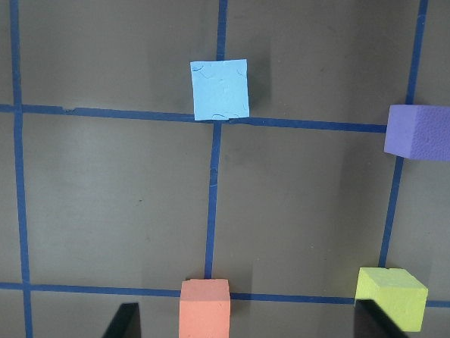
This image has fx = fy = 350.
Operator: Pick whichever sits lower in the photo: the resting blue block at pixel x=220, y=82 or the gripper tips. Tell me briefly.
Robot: The gripper tips are lower in the photo.
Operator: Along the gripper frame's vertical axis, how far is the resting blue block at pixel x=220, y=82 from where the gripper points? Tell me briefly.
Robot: About 14.3 centimetres up.
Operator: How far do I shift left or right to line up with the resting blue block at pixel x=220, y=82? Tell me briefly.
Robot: Best guess: 1.2 centimetres left.
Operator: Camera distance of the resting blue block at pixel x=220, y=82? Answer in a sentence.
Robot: Its depth is about 37.2 centimetres.
